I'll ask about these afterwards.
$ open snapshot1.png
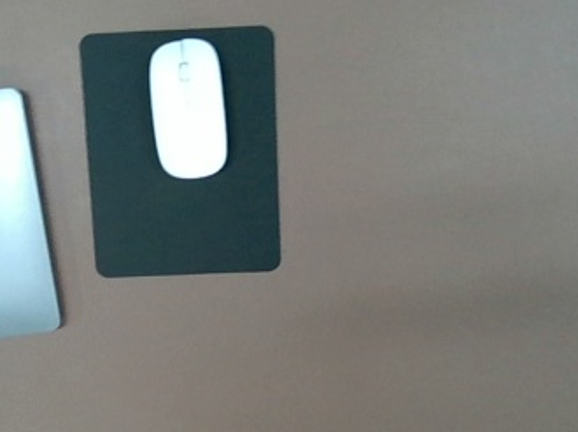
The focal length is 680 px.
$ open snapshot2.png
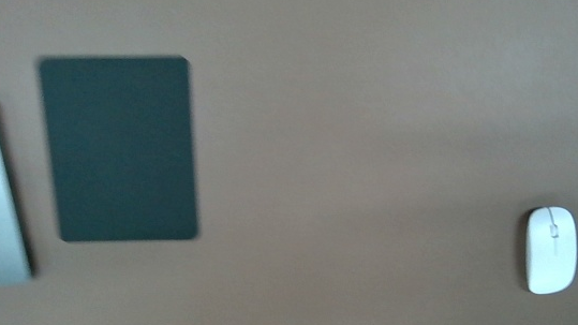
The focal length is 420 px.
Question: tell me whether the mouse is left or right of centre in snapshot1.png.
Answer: left

